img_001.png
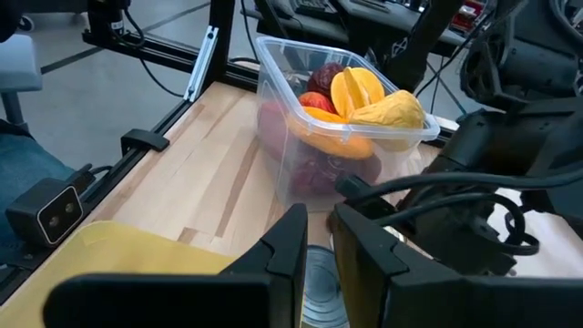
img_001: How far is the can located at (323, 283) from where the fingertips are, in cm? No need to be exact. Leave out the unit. 21
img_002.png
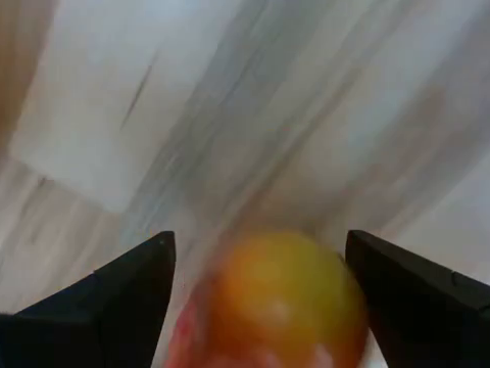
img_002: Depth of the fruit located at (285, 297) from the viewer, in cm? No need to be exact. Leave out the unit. 8
